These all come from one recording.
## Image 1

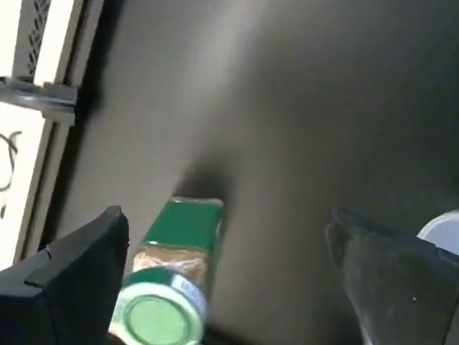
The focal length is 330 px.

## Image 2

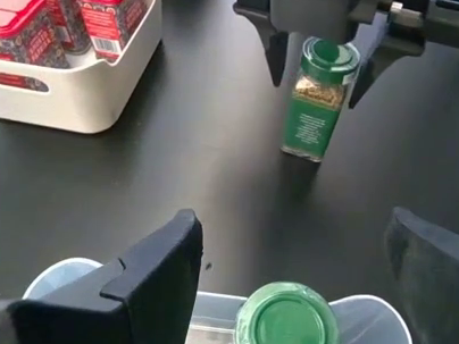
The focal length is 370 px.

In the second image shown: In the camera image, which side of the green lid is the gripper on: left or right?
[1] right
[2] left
[2]
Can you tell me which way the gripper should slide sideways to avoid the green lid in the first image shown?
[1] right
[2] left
[1]
